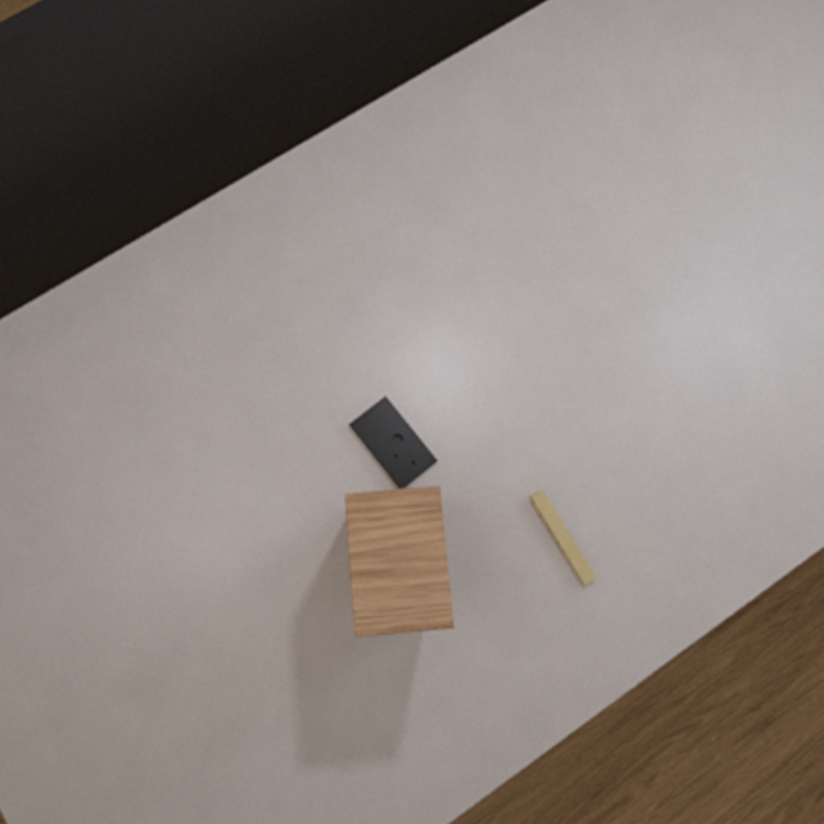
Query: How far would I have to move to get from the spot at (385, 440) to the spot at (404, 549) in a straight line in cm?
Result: 27.7 cm.
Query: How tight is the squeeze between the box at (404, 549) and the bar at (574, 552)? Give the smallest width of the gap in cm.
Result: 13.3 cm.
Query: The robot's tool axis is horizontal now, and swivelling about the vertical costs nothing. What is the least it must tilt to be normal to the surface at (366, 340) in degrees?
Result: 90 deg.
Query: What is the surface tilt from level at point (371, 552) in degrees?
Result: 0 deg.
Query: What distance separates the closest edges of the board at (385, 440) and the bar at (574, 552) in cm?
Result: 12.0 cm.
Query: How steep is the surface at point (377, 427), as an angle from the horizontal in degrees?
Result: 0 deg.
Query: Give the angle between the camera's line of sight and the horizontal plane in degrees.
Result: 80 deg.
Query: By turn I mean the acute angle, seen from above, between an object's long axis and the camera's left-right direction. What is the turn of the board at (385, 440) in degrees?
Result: 51 deg.
